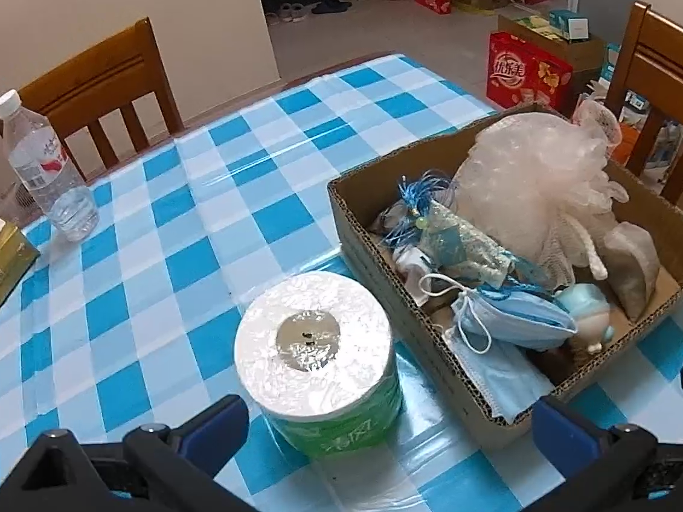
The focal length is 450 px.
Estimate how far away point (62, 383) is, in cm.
36.9
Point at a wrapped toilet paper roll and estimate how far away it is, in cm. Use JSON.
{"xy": [320, 356], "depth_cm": 26.0}
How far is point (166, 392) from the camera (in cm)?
36.1
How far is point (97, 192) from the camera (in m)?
0.547
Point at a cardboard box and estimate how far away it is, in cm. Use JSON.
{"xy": [414, 310], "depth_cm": 30.5}
